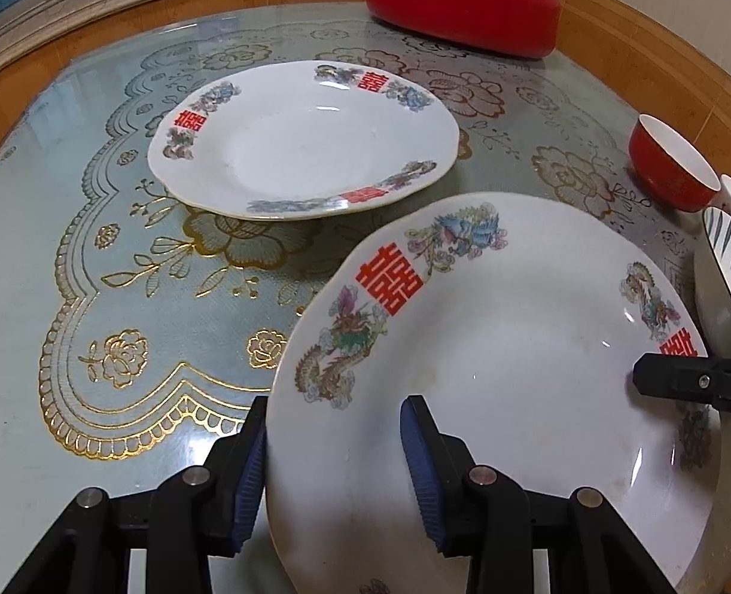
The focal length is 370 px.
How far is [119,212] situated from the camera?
209 millimetres

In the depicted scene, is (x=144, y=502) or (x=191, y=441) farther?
(x=191, y=441)

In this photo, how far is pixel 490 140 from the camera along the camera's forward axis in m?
0.286

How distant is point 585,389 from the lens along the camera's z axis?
0.460 ft

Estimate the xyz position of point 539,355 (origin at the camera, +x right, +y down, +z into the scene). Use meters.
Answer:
(0.076, 0.025, 0.146)

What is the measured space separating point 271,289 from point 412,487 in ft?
0.392

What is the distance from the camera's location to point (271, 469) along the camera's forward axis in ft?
0.301

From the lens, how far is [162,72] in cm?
34.6

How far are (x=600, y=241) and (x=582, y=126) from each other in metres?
0.304

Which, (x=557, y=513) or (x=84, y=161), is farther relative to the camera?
(x=84, y=161)

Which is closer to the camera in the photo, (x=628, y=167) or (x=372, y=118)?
(x=372, y=118)

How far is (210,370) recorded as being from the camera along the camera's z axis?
159 millimetres

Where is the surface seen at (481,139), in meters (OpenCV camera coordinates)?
(0.101, -0.136, 0.285)

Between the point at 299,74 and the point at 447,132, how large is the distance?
0.141m

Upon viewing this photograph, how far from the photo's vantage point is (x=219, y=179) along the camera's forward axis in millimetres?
200

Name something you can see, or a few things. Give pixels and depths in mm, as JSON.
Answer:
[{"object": "matching plate", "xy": [302, 148], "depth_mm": 237}]

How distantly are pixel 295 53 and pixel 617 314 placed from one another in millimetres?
429

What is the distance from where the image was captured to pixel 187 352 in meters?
0.162
